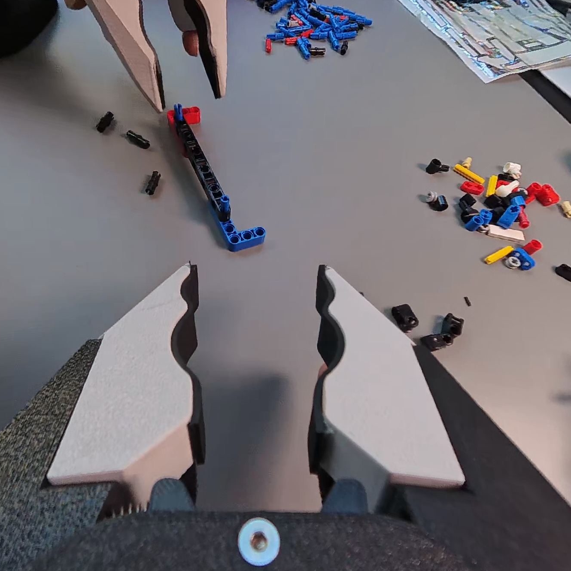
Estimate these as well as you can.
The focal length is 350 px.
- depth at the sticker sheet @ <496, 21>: 41.7 centimeters
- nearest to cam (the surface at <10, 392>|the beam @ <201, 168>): the surface at <10, 392>
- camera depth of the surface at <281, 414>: 16.2 centimeters
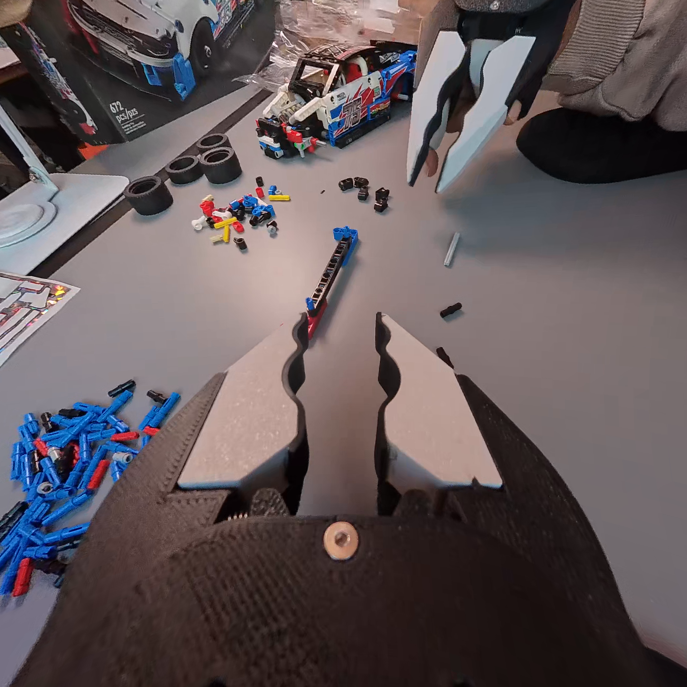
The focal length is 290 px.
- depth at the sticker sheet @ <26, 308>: 25.2 centimeters
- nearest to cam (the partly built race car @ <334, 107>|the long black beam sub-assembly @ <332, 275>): the long black beam sub-assembly
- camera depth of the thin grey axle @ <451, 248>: 23.9 centimeters
